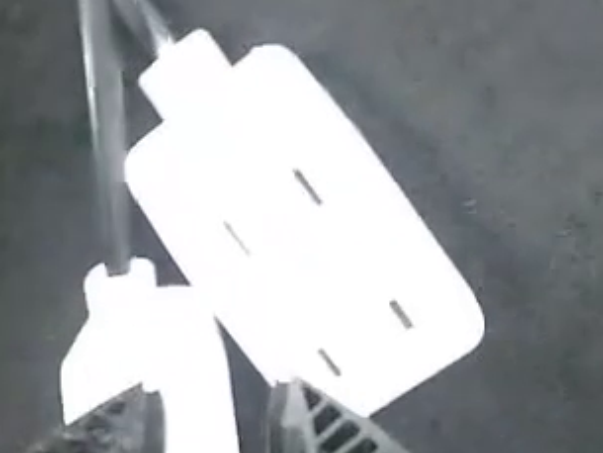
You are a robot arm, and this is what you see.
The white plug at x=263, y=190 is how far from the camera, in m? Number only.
0.134
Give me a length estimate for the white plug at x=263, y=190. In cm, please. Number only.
6.4
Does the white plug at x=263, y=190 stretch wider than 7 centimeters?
no
